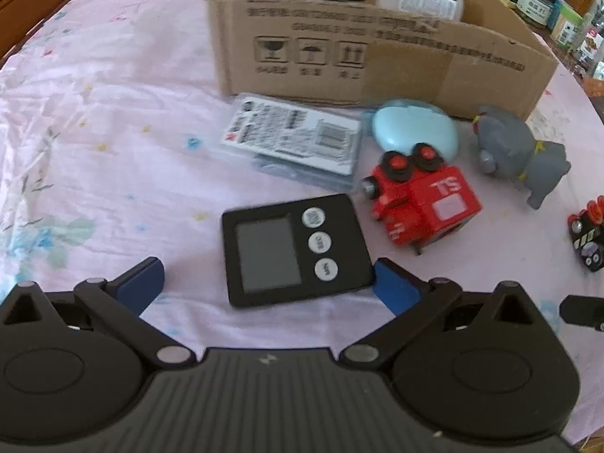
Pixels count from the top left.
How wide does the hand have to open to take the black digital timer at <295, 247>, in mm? around 67mm
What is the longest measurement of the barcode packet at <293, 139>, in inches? around 3.1in
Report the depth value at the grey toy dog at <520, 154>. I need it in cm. around 14.8cm
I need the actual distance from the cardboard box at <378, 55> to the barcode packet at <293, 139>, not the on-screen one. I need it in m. around 0.074m
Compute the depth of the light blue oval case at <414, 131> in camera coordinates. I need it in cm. around 17.4cm
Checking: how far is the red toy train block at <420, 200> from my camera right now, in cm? around 13.9cm
